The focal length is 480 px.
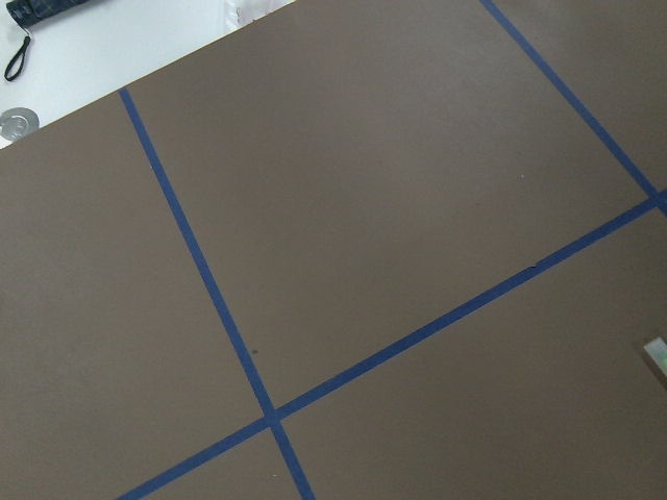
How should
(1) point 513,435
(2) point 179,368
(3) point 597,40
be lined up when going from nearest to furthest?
(1) point 513,435 → (2) point 179,368 → (3) point 597,40

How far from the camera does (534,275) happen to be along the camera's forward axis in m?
0.440

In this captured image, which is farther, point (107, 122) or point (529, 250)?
point (107, 122)

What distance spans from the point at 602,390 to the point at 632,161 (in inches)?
8.67

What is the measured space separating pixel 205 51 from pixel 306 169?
0.195 metres

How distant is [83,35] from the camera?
71.1 cm

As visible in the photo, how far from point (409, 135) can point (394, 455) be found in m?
0.304

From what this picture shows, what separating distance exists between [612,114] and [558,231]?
14.2cm

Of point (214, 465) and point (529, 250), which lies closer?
point (214, 465)

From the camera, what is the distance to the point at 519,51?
1.686 feet

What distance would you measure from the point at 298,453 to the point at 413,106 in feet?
1.165

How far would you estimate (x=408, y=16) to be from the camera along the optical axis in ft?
1.776

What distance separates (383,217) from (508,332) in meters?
0.156

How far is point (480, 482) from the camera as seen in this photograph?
39.3cm

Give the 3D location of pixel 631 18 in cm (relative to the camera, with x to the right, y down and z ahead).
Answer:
(31.9, -25.1, 51.4)

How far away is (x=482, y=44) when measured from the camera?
0.521 m

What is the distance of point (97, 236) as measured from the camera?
492 mm

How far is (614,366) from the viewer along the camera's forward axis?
410mm

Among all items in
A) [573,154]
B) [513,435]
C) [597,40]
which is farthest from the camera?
[597,40]

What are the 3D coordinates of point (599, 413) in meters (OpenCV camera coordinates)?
(0.221, 0.134, 0.400)

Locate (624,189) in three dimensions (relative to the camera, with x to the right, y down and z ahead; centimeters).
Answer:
(27.6, -6.0, 45.7)

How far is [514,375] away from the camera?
41.5 cm

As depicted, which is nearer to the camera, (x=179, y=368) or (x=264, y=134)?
(x=179, y=368)
